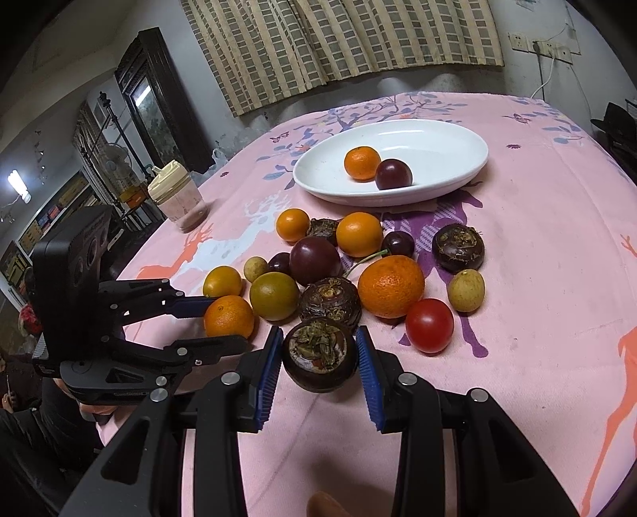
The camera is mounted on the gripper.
Can you tell me which is farther away, point [442, 166] or point [460, 288]? Point [442, 166].
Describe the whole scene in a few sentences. A table covered with a pink patterned cloth holds a cluster of orange, red, green and dark purple round fruits, with two more on a white oval plate behind them. A black gripper with blue inner pads reaches in from the bottom around a dark fruit, and another black gripper device is at the left. Behind the table are a pale wall, a checked curtain and a dark-framed mirror.
depth of the mangosteen at pixel [320, 355] 10.5 cm.
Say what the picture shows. The picture shows a black gripper reaching toward a dark round fruit among a pile of colourful fruits on a pink tablecloth.
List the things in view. In view are assorted round fruits, a white plate, a jar with a pale lid, a patterned pink tablecloth, black grippers, a curtain and a dark-framed mirror.
Check if point [358, 290] is closer to camera than point [206, 216]. Yes.
Give me the difference in range between point [264, 201] and point [309, 281], the first being farther. 16.7 cm.
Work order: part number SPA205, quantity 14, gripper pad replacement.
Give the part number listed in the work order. The part number listed is SPA205.
